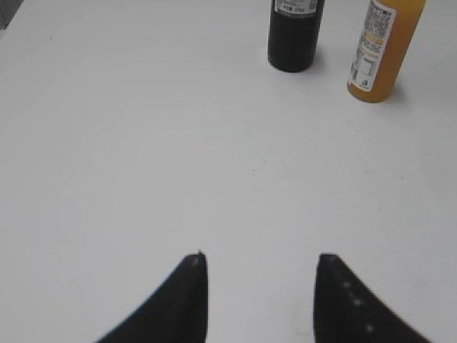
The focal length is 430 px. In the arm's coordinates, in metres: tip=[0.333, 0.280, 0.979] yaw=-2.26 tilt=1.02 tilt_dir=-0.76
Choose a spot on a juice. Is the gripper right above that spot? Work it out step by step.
Juice: pixel (296, 17)
Where the gripper would land: below the picture
Error right in the picture ≈ 0.061 m
Error up in the picture ≈ 0.386 m
Picture right, in the arm's axes = (cos(yaw), sin(yaw)) = (cos(-2.26), sin(-2.26)) = (-0.636, -0.772)
Picture up, in the arm's axes = (-sin(yaw), cos(yaw)) = (0.772, -0.636)
Move = error right × picture right + error up × picture up = 0.061 × (-0.636, -0.772) + 0.386 × (0.772, -0.636) = (0.259, -0.293) m
New position = tip + move = (0.333, 0.280) + (0.259, -0.293) = (0.592, -0.013) m
Length of the move = √(0.259² + (-0.293)²) = 0.391 m
Lined up (within 0.02 m)? 0.391 ≥ 0.02, so no
